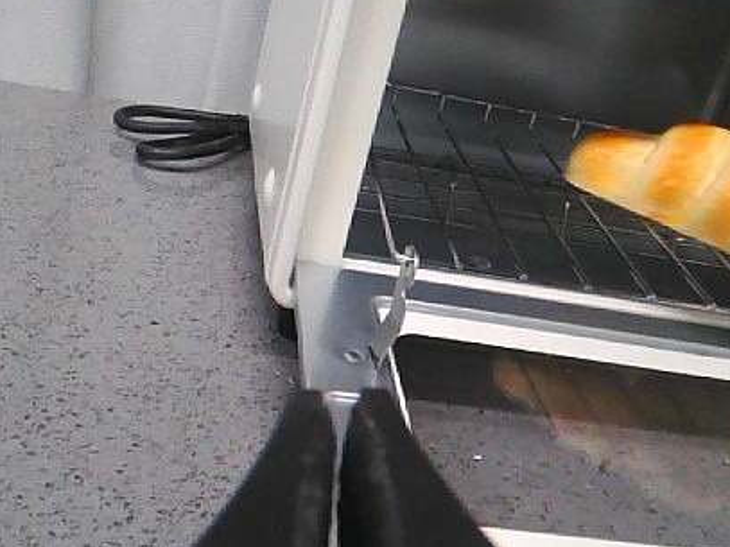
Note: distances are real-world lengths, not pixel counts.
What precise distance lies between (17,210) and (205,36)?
0.217m

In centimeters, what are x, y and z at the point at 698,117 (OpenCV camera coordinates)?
(20.4, -9.6, 54.2)

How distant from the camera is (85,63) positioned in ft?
1.865

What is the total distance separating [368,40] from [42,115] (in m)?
0.296

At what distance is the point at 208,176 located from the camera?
0.494 metres

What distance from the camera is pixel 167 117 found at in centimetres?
53.1

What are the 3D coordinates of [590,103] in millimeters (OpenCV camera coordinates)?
(139, -105, 540)

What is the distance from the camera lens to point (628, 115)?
21.57 inches

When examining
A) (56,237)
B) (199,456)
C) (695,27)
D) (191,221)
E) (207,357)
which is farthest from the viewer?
(695,27)

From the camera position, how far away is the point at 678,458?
1.153 ft

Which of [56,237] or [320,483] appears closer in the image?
[320,483]

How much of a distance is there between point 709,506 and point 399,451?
27.0 cm

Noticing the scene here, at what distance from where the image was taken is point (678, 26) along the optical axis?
491 mm

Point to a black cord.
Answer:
[182, 137]

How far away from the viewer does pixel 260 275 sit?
1.338 ft

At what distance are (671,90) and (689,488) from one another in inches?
10.95

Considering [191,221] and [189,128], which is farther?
[189,128]

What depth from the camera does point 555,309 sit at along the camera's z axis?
1.153 ft
